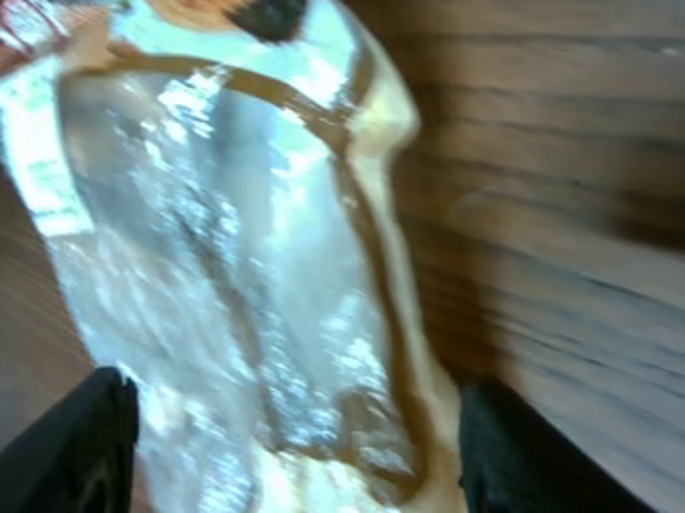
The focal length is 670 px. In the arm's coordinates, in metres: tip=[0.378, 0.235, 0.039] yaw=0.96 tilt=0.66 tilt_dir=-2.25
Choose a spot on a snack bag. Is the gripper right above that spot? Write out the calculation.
Snack bag: at (193, 101)
Going straight down, the gripper lands at: (463, 268)
Error right in the picture ~ -0.046 m
Error up in the picture ~ 0.031 m
Picture right, in the arm's axes = (cos(yaw), sin(yaw)) = (cos(0.96), sin(0.96)) = (0.574, 0.819)
Picture up, in the arm's axes = (-sin(yaw), cos(yaw)) = (-0.819, 0.574)
Move = error right * picture right + error up * picture up = -0.046 * (0.574, 0.819) + 0.031 * (-0.819, 0.574) = (-0.052, -0.020) m
New position = tip + move = (0.378, 0.235) + (-0.052, -0.020) = (0.326, 0.215) m
Length of the move = sqrt((-0.052)**2 + (-0.020)**2) = 0.056 m
Lined up (within 0.02 m)? 0.056 >= 0.02, so no
